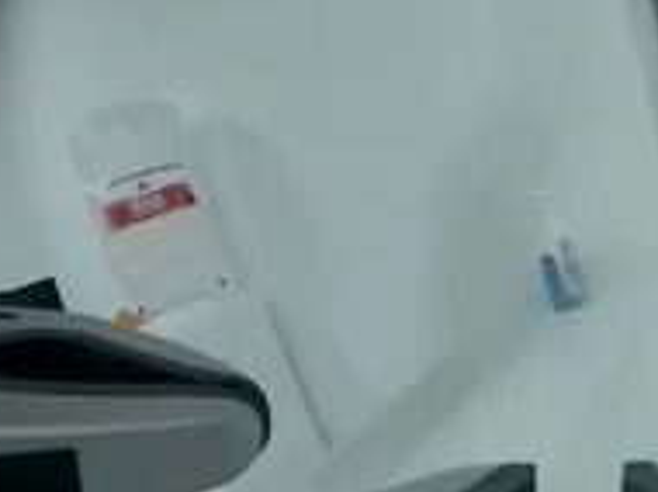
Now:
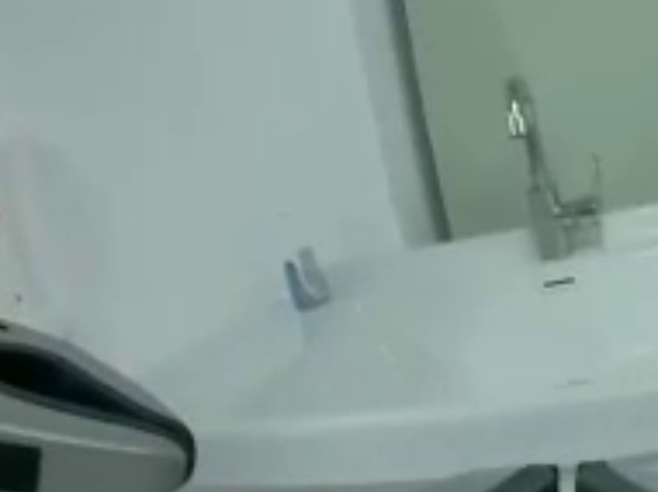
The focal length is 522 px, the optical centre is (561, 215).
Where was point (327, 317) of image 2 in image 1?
[591, 320]
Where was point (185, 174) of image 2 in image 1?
[407, 155]
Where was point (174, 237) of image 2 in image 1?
[397, 224]
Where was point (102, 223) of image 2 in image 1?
[313, 209]
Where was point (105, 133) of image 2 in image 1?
[311, 114]
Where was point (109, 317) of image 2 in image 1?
[323, 305]
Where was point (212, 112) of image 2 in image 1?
[437, 84]
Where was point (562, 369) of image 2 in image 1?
out of view
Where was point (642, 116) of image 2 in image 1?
out of view
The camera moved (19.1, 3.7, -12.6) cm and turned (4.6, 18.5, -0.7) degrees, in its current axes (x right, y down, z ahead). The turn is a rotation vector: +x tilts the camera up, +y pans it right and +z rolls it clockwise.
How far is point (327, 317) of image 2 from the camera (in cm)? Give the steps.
Same point in image 1: (591, 320)
Lens distortion: too large to triangulate
Depth by eye ≈ 74.5 cm
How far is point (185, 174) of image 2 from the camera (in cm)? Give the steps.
Same point in image 1: (407, 155)
Lens distortion: too large to triangulate
Depth by eye ≈ 88.6 cm
